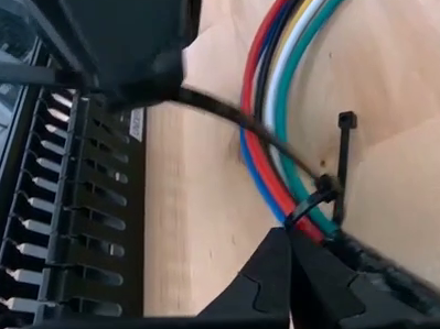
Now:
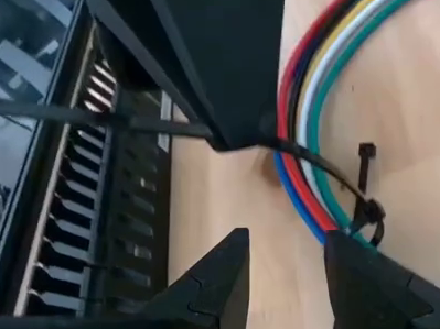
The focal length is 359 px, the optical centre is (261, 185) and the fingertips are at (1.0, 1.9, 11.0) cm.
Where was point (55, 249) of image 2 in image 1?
[21, 250]
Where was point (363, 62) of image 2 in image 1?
[340, 27]
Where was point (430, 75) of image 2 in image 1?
[413, 33]
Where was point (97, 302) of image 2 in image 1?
[59, 304]
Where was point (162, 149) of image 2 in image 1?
[134, 137]
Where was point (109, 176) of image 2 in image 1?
[71, 166]
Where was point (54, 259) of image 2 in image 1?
[20, 261]
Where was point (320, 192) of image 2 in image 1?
[284, 170]
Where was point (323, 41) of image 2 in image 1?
[295, 9]
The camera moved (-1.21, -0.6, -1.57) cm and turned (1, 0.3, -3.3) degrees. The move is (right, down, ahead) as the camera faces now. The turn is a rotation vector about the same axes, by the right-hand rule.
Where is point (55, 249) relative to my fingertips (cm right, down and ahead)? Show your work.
Match in image 1: (21, 250)
Lens distortion: small
With the camera's turn undone = (21, 250) rotated by (-1, -0.3, 3.3) degrees = (14, 243)
Parallax in x = 14 − 55 = -41 px
Pixels from centre = 14 − 261 = -247 px
Depth = (focal length × move right − pixels from centre × move ahead) / parallax = (359 × (-1.21) − (-247) × (-1.57)) / (-41) = (-434.39 − 387.79) / (-41) = -822.18 / (-41) = 20.1 cm
Right of the camera = (x − centre x) × depth / focal length = (55 − 261) × 20.1 / 359 = -11.5 cm
Down from the camera = (y − centre y) × depth / focal length = (249 − 185) × 20.1 / 359 = 3.6 cm
Offset = (right, down, depth) − fingertips = (-11.5, 3.6, 20.1) − (1.0, 1.9, 11.0) = (-12.5, 1.7, 9.1) cm
Between the fingers? no
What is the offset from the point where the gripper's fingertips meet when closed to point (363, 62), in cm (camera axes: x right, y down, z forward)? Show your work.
Match in image 1: (340, 27)
Lens distortion: small
With the camera's turn undone = (340, 27) rotated by (-1, -0.3, 3.3) degrees = (346, 39)
Parallax in y = 39 − 62 = -23 px
Pixels from centre = 39 − 185 = -146 px
Depth = (focal length × move down − pixels from centre × move ahead) / parallax = (359 × (-0.6) − (-146) × (-1.57)) / (-23) = (-215.4 − 229.22) / (-23) = -444.62 / (-23) = 19.3 cm
Right of the camera = (x − centre x) × depth / focal length = (363 − 261) × 19.3 / 359 = 5.5 cm
Down from the camera = (y − centre y) × depth / focal length = (62 − 185) × 19.3 / 359 = -6.6 cm
Offset = (right, down, depth) − fingertips = (5.5, -6.6, 19.3) − (1.0, 1.9, 11.0) = (4.5, -8.5, 8.3) cm
Between the fingers? no
